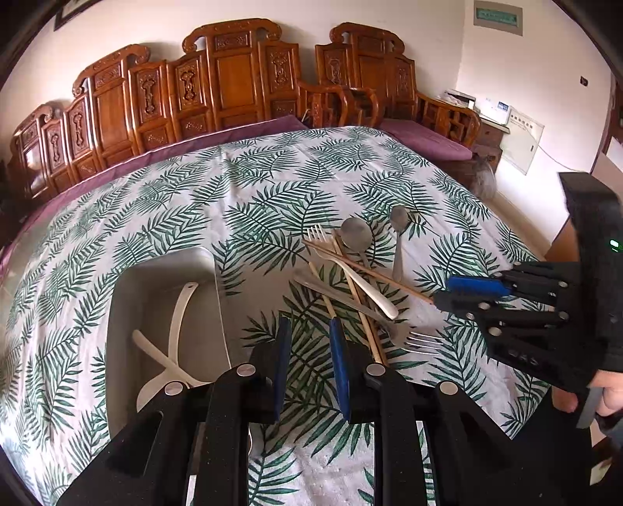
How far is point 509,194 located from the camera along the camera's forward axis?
1277mm

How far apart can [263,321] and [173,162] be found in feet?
1.74

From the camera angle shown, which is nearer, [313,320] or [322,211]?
[313,320]

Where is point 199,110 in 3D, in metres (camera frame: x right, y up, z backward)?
(-0.576, 0.795, -0.949)

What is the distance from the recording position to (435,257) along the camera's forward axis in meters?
0.31

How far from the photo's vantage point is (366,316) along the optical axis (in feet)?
0.80

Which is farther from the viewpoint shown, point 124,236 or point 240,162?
point 240,162

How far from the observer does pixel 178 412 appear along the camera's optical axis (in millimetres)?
56

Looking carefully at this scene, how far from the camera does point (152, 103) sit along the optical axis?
32.28 inches

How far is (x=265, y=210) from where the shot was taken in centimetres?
36.1

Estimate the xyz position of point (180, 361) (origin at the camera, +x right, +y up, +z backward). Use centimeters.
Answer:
(-13.2, -9.7, -20.1)

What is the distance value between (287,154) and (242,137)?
22.51 inches

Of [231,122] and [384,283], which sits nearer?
[384,283]

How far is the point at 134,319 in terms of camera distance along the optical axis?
0.21 meters

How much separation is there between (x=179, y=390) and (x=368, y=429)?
0.17 metres

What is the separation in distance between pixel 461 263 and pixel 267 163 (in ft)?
1.39

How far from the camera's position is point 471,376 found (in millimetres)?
191
